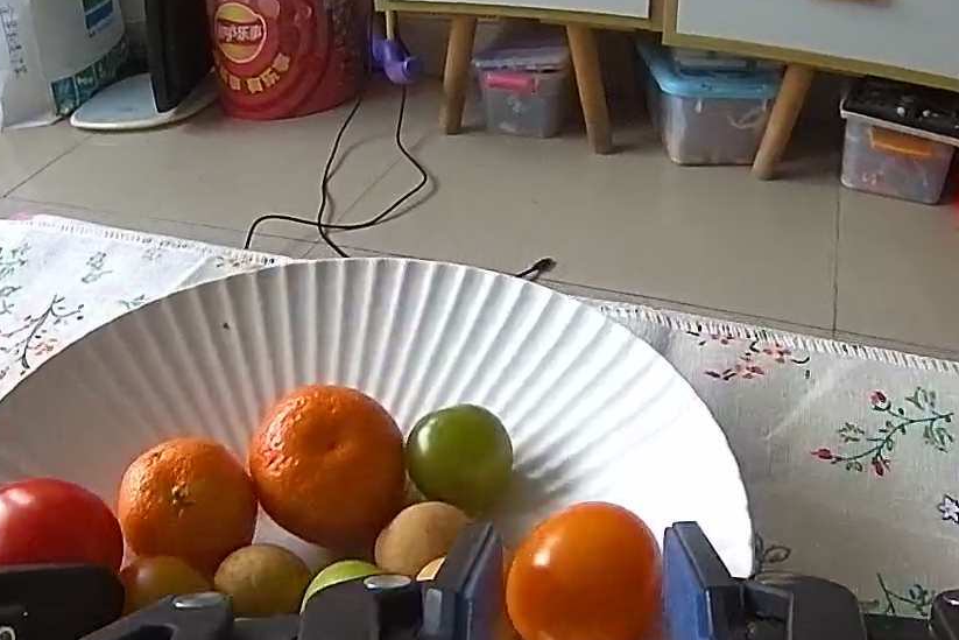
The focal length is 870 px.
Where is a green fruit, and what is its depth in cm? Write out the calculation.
Position in the image: (460, 456)
Opposite edges: (409, 435), (512, 474)
Size in the image = sqrt((512 - 409)**2 + (474 - 435)**2) = 110 px
Physical size ~ 2.8 cm
Distance from the camera = focal length * physical size / size in the image = 870 * 2.8 / 110 = 22.1 cm
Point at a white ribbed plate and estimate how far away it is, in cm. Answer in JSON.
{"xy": [603, 420], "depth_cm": 22.9}
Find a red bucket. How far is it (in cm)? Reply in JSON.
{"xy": [293, 14], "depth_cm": 116.6}
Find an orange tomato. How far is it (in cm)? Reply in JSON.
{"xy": [584, 577], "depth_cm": 14.6}
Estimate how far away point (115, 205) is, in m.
1.065
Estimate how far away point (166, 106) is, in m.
1.215
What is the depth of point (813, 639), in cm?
8.2
